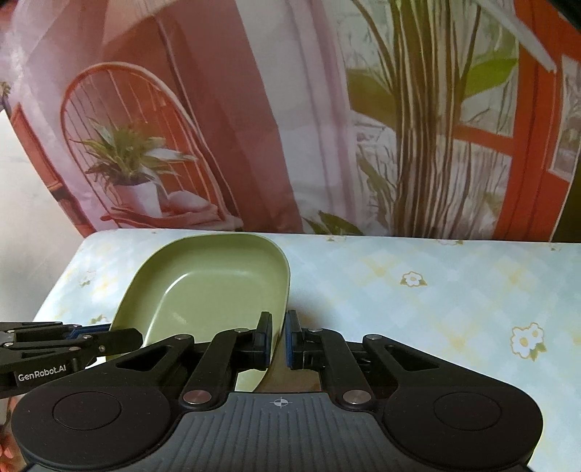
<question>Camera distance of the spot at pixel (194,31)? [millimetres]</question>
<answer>about 224 millimetres</answer>
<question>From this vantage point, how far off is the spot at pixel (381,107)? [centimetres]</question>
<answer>about 23.9 centimetres</answer>
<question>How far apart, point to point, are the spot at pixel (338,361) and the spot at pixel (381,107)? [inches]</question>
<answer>about 10.4 inches</answer>
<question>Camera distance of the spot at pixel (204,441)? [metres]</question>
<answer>about 0.042 metres</answer>
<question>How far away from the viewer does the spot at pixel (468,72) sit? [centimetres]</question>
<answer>about 16.6 centimetres</answer>
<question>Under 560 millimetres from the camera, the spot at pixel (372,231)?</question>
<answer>yes</answer>
